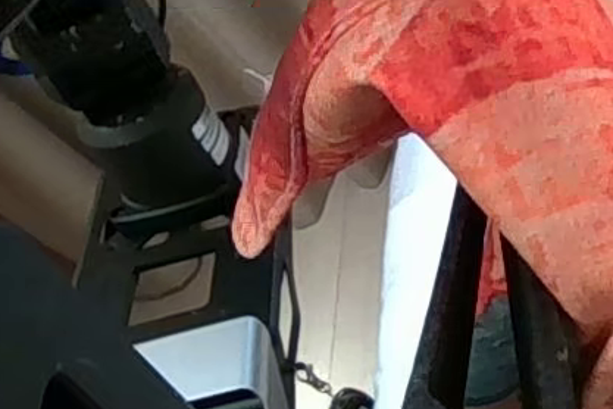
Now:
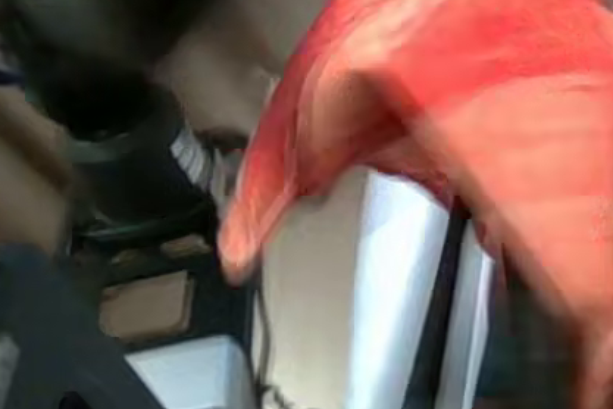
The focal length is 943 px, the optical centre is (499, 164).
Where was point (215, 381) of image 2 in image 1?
[239, 362]
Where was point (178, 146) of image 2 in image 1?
[200, 127]
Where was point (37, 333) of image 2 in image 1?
[17, 317]
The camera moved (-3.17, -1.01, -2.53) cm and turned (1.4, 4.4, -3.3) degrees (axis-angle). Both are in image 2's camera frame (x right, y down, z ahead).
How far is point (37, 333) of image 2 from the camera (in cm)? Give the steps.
Match in image 1: (17, 317)
Lens distortion: small
Without the rotation = (17, 317) rotated by (-1.4, -4.4, 3.3) degrees = (-90, 317)
Parallax in x = -90 - 37 = -127 px
Pixels from centre = -90 - 499 = -589 px
Depth = (focal length × move right - pixels from centre × move ahead) / parallax = (943 × (-3.17) - (-589) × (-2.53)) / (-127) = (-2989.31 - 1490.17) / (-127) = -4479.48 / (-127) = 35.3 cm
